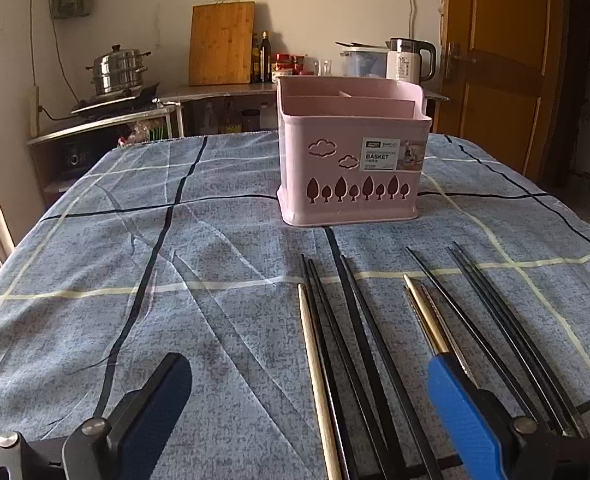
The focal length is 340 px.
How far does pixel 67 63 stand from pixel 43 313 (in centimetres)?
175.7

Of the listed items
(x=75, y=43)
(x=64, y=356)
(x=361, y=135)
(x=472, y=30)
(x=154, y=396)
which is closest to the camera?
(x=154, y=396)

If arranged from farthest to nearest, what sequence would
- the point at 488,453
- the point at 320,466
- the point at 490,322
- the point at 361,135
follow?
1. the point at 361,135
2. the point at 490,322
3. the point at 320,466
4. the point at 488,453

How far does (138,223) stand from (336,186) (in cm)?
21.2

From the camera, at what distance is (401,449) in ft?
0.464

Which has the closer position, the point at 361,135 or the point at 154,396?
the point at 154,396

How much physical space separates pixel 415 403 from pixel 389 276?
11.6 centimetres

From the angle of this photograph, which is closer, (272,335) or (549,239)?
(272,335)

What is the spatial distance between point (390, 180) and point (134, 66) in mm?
1395

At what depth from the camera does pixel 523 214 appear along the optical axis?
0.356 m

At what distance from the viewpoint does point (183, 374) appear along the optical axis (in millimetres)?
100

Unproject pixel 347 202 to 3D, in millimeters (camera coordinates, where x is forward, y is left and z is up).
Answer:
(334, -52, 38)

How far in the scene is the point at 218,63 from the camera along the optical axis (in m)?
1.445

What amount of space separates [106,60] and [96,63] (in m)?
0.065

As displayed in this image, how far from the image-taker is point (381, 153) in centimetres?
30.8

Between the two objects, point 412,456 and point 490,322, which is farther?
point 490,322

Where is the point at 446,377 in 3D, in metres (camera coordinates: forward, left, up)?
(0.090, -0.047, -0.042)

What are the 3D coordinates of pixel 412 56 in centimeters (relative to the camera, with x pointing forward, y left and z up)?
(115.1, -46.3, 75.2)

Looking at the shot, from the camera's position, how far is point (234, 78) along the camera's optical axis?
1.481 meters

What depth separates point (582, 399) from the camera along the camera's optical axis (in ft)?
0.462

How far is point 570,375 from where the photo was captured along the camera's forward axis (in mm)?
160

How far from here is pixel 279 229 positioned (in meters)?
0.316

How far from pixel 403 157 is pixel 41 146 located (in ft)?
5.143
